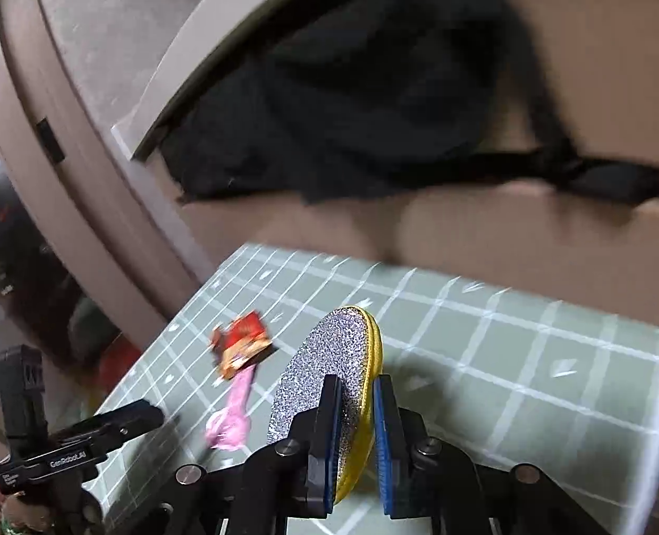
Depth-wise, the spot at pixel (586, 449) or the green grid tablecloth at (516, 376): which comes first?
spot at pixel (586, 449)
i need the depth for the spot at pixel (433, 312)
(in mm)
261
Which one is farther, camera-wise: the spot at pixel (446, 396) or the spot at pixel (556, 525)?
spot at pixel (446, 396)
